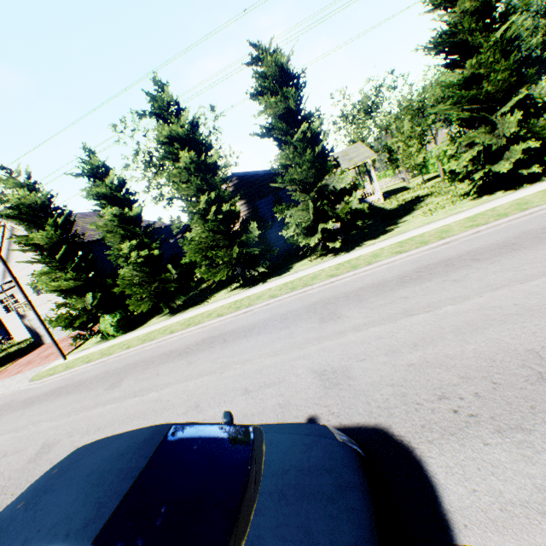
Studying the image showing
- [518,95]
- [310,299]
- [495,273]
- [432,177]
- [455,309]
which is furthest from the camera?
[432,177]

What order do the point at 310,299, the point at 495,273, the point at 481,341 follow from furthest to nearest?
the point at 310,299 > the point at 495,273 > the point at 481,341

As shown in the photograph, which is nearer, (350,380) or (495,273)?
(350,380)

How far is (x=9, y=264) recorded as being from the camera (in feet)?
80.9

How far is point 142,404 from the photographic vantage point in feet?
24.5

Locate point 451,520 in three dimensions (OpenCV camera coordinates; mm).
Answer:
(1699, 2356, 2596)

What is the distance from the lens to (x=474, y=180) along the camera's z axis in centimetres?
1338

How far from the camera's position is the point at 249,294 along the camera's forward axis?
13.8 metres

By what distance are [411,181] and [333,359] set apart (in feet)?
127

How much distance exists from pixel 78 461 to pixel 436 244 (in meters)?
10.9

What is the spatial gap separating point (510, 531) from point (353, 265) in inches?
367

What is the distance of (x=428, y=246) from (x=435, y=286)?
340cm

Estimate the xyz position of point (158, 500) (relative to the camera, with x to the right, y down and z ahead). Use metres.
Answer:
(-0.99, 1.96, 2.36)

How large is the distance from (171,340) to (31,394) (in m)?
7.69

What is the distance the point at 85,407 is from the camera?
8.92 meters

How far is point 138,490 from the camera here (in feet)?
7.98

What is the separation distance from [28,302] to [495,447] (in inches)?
853

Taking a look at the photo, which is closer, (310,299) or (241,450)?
(241,450)

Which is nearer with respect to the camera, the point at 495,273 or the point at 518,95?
the point at 495,273

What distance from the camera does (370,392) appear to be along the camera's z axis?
455 cm

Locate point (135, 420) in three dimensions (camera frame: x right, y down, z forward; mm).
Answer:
(-3452, 3687, 6840)

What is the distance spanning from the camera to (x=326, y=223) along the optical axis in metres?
13.4

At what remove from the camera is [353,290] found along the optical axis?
905cm
